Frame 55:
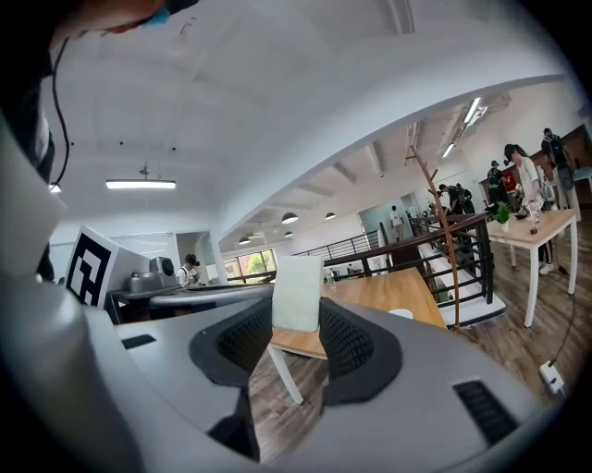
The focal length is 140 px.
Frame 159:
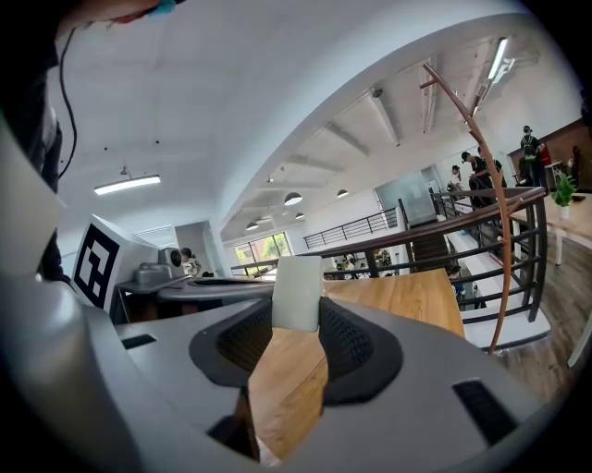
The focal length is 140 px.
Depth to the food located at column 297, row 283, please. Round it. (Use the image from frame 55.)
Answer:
0.1 meters.
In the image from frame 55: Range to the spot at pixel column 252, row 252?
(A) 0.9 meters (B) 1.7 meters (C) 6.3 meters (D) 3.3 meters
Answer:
C
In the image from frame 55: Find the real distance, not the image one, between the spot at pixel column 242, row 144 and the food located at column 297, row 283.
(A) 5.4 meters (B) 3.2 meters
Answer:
B
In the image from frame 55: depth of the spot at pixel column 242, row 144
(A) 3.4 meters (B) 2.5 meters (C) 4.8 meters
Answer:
B
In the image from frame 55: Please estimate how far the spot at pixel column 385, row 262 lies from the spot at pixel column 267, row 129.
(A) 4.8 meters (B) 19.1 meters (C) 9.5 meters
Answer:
A
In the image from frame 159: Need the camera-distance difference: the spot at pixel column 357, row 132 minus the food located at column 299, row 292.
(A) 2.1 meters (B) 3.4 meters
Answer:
B
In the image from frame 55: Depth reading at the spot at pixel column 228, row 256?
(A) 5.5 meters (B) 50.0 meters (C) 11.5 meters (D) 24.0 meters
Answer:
A
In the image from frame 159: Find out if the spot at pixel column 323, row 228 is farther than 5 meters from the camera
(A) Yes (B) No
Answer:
A
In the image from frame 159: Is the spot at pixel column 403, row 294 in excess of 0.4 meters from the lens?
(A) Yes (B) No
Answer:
A
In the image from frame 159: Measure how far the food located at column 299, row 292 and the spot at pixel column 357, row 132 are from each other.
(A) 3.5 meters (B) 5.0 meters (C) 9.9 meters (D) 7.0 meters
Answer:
B
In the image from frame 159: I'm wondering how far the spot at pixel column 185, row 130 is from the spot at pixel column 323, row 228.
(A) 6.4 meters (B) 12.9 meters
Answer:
A
